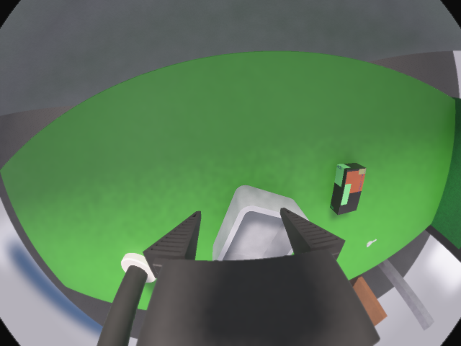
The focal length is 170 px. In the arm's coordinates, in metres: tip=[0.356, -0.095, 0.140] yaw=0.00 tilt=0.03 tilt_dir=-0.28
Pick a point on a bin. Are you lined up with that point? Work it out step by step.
Bin: pixel (254, 226)
Going straight down, the gripper lands at: (233, 169)
Gap right in the image ≈ 0.036 m
Gap up in the image ≈ -0.103 m
Image right, in the arm's axes = (cos(yaw), sin(yaw)) = (cos(0.00), sin(0.00)) = (1.000, 0.000)
Image up, in the arm's axes = (-sin(yaw), cos(yaw)) = (0.000, 1.000)
Move = gap right * image right + gap up * image up = 0.036 * (1.000, 0.000) + (-0.103) * (0.000, 1.000) = (0.036, -0.103) m
Goal = tip + move = (0.356, -0.095) + (0.036, -0.103) = (0.392, -0.198) m
Distance to move = sqrt(0.036^2 + (-0.103)^2) = 0.109 m
Lined up (within 0.02 m)? 0.109 >= 0.02, so no
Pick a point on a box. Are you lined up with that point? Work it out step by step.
Box: pixel (347, 187)
Going straight down, the gripper lands at: (233, 169)
Gap right in the image ≈ 0.189 m
Gap up in the image ≈ -0.027 m
Image right, in the arm's axes = (cos(yaw), sin(yaw)) = (cos(0.00), sin(0.00)) = (1.000, 0.000)
Image up, in the arm's axes = (-sin(yaw), cos(yaw)) = (0.000, 1.000)
Move = gap right * image right + gap up * image up = 0.189 * (1.000, 0.000) + (-0.027) * (0.000, 1.000) = (0.189, -0.027) m
Goal = tip + move = (0.356, -0.095) + (0.189, -0.027) = (0.545, -0.122) m
Distance to move = sqrt(0.189^2 + (-0.027)^2) = 0.191 m
Lined up (within 0.02 m)? 0.191 >= 0.02, so no
